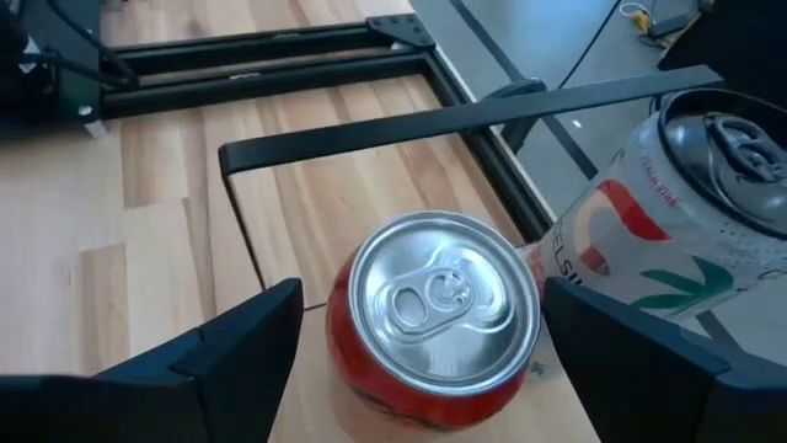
Prompt: Along the viewing direction, how far away is the white can near (x=683, y=209)? Tell me briefly.
Response: Looks like 0.103 m.

Prompt: How far sideways must you move the gripper to be aligned with the white can near (x=683, y=209)? Tell me briefly.
Response: 0.066 m to the right, more or less.

Prompt: Give the horizontal offset in the image from the fingertips to the red can near (x=443, y=308). Tell me briefly.
Response: Around 0.004 m to the right.

